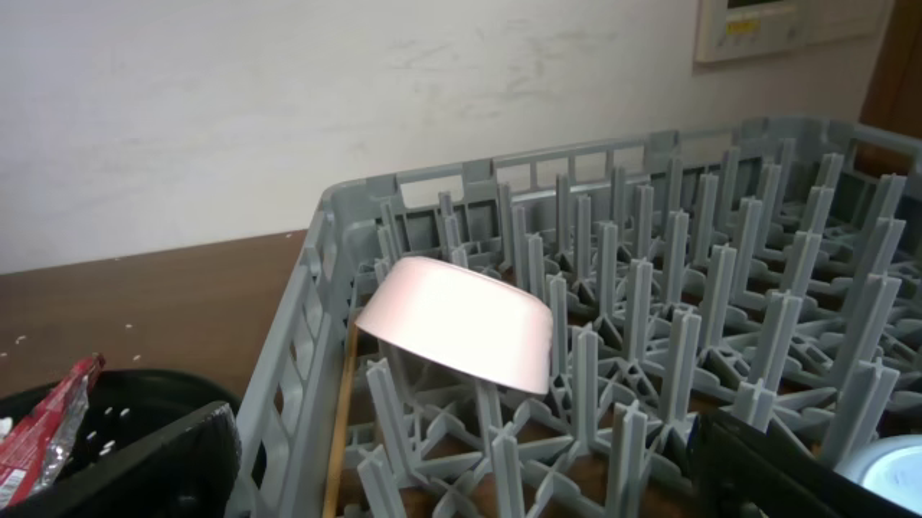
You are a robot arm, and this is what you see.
* **fingers to the pale pink bowl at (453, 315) forward along the gripper's axis:** 13.0 cm
* **L/R offset from the gripper to the pale pink bowl:** Left: 0.3 cm
